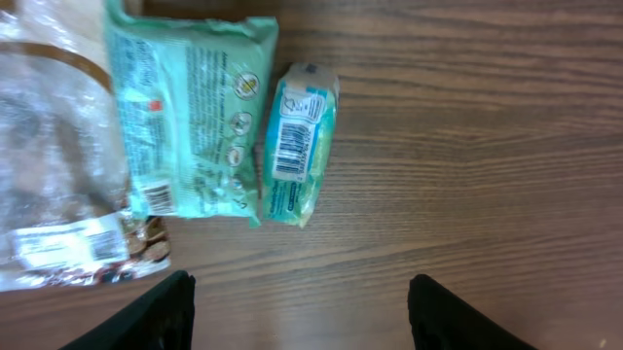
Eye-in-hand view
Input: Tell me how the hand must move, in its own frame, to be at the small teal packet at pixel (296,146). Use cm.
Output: Shift 0.6 cm left, 2.3 cm up and 6.4 cm forward.
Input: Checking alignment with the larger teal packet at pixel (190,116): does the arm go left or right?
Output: From what I can see, left.
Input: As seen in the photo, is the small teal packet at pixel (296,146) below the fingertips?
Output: Nope.
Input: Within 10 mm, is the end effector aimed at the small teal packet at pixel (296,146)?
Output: Nope.
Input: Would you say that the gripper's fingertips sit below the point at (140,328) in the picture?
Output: Nope.
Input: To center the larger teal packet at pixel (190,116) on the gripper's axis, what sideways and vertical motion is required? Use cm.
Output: It's 5.9 cm left and 3.3 cm up.
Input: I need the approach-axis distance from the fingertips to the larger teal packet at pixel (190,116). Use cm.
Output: Around 8.0 cm forward.
